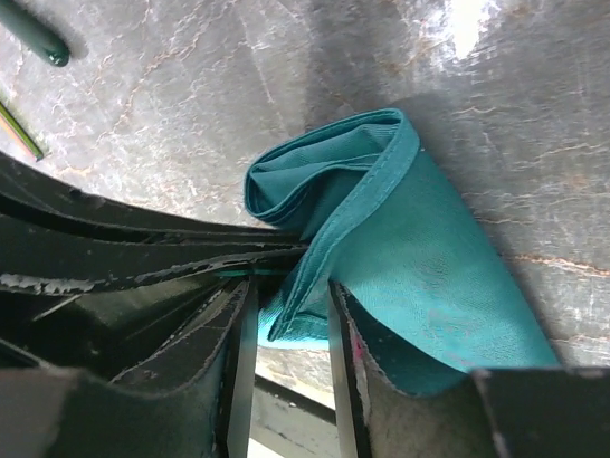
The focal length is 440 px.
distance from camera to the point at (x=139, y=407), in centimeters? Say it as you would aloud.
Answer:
Four centimetres
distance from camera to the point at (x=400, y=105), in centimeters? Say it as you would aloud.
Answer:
Fourteen centimetres
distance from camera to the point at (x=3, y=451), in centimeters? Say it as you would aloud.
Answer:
Three centimetres
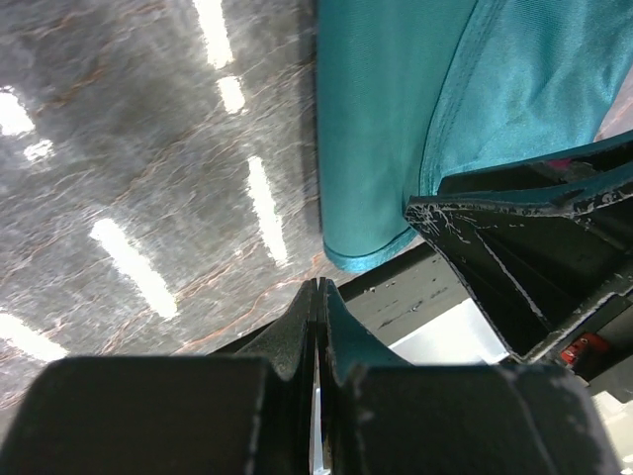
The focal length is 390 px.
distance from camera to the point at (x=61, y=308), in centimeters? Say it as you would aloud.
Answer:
Fourteen centimetres
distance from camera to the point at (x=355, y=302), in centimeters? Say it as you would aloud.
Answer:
Twenty-seven centimetres
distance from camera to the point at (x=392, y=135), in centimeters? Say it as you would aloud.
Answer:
Sixteen centimetres
